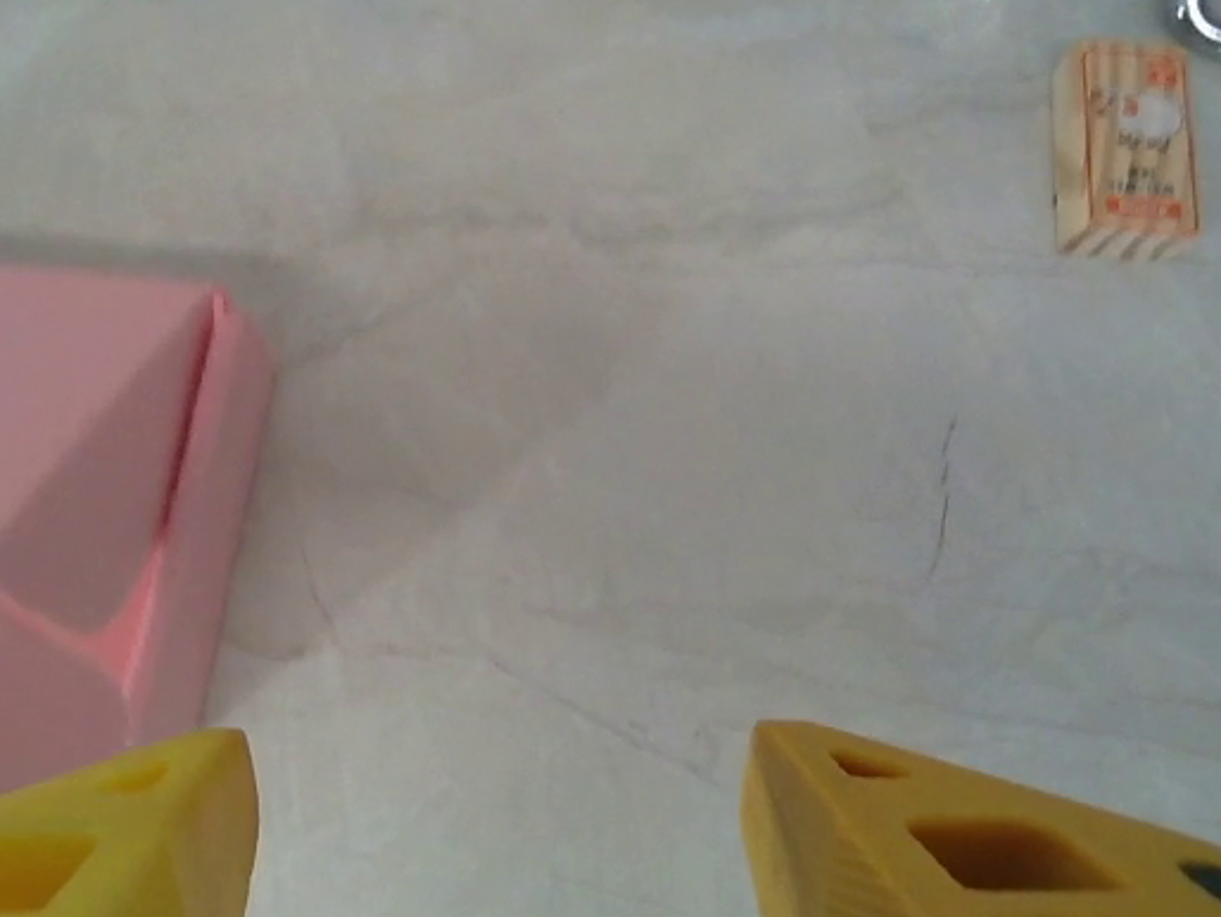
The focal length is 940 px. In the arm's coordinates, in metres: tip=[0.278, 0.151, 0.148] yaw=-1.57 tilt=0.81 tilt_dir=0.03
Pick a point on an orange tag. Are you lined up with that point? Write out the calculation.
Orange tag: at (1129, 143)
Spot straight below the gripper: (518, 770)
Offset right in the image ≈ 0.168 m
Offset up in the image ≈ 0.155 m
Image right, in the arm's axes = (cos(yaw), sin(yaw)) = (cos(-1.57), sin(-1.57)) = (0.001, -1.000)
Image up, in the arm's axes = (-sin(yaw), cos(yaw)) = (1.000, 0.001)
Move = offset right × image right + offset up × image up = 0.168 × (0.001, -1.000) + 0.155 × (1.000, 0.001) = (0.155, -0.168) m
Goal = tip + move = (0.278, 0.151) + (0.155, -0.168) = (0.433, -0.017) m
Distance to move = √(0.155² + (-0.168)²) = 0.229 m
Lined up (within 0.02 m)? 0.229 ≥ 0.02, so no
